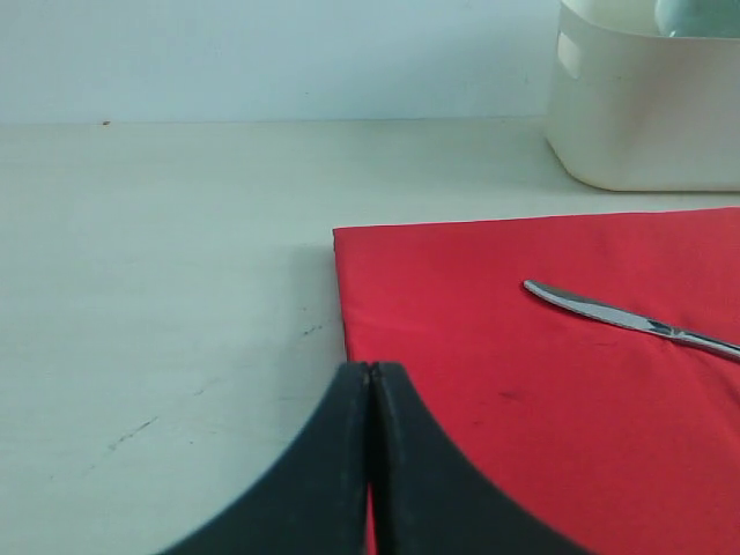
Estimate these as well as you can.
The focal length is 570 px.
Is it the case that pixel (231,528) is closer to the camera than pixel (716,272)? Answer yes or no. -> Yes
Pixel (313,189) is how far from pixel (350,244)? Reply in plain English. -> I'd say 128 mm.
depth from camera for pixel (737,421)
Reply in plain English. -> About 302 mm from the camera.
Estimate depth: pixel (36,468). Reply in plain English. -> 293 mm from the camera.
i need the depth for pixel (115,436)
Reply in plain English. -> Depth: 309 mm.
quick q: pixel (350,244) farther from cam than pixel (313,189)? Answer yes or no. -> No
